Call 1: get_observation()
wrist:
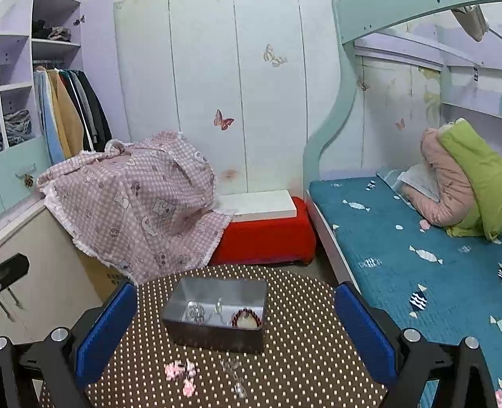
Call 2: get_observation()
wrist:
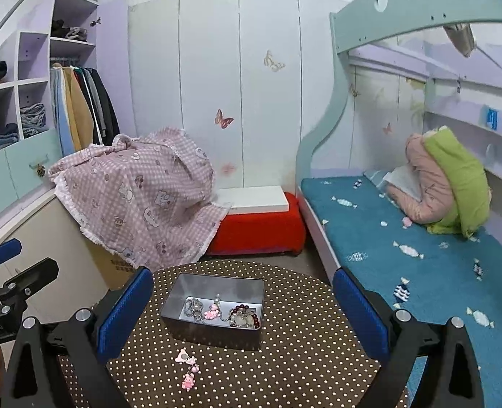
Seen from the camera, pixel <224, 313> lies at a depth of 35 centimeters.
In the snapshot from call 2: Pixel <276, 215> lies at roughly 133 centimeters from the camera.
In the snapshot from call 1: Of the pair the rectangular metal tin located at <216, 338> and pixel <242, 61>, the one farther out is pixel <242, 61>.
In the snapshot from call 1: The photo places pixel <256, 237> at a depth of 139 centimeters.
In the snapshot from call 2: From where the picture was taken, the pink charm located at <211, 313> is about 34 centimeters away.
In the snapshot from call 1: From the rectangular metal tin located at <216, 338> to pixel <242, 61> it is 144 centimeters.
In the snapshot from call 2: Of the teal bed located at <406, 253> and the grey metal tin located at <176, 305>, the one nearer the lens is the grey metal tin.
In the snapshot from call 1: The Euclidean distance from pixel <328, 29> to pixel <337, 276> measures 142 centimeters.
